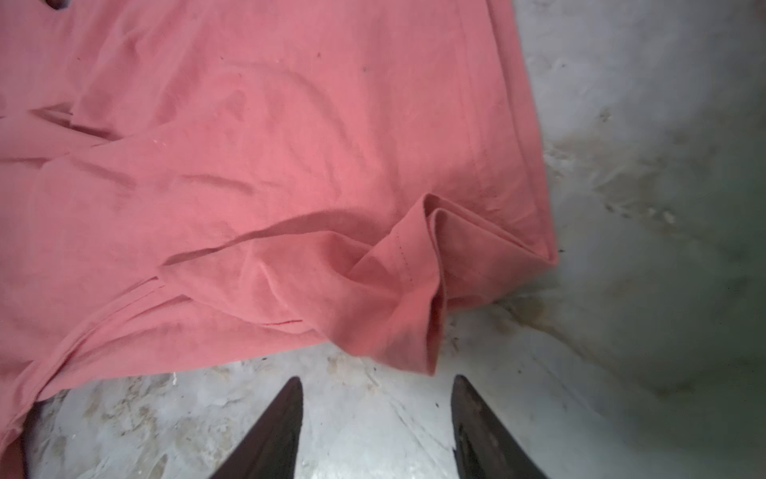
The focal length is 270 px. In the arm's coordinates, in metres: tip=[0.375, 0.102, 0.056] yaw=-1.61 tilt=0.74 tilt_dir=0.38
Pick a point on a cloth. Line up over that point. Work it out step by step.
Cloth: pixel (272, 175)
Where the gripper would land: (403, 363)
Error right in the image ≈ -0.082 m
Error up in the image ≈ 0.102 m
Image right, in the arm's axes = (cos(yaw), sin(yaw)) = (cos(-1.61), sin(-1.61)) = (-0.039, -0.999)
Image up, in the arm's axes = (-sin(yaw), cos(yaw)) = (0.999, -0.039)
Move = error right × image right + error up × image up = -0.082 × (-0.039, -0.999) + 0.102 × (0.999, -0.039) = (0.105, 0.078) m
New position = tip + move = (0.375, 0.102) + (0.105, 0.078) = (0.480, 0.180) m
Length of the move = √(0.105² + 0.078²) = 0.131 m
Already lined up (within 0.02 m)? 0.131 ≥ 0.02, so no
